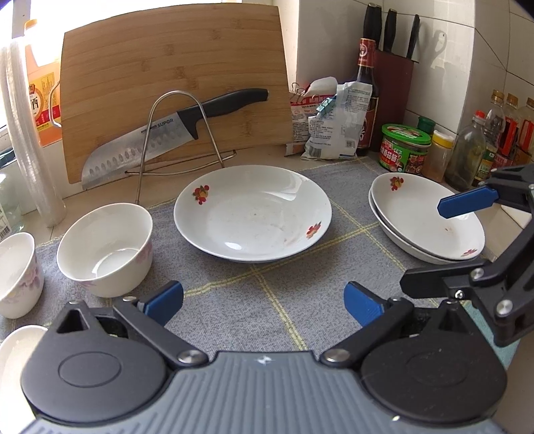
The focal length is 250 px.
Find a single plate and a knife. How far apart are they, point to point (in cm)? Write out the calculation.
Single plate: pixel (253, 213), depth ≈ 31.3 cm
Knife: pixel (174, 134), depth ≈ 31.1 cm
Offset in the image plane ≈ 15.5 cm
Depth offset = 31.3 - 31.1 = 0.2 cm
Straight-line distance = √(offset in the image plane² + depth offset²) = √(15.5² + 0.2²) = 15.5 cm
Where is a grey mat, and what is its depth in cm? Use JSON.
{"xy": [254, 300], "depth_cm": 22.2}
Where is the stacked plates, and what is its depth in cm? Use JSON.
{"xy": [426, 219], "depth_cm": 31.9}
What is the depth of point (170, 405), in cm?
4.0
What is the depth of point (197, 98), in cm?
31.2
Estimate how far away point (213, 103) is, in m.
0.306
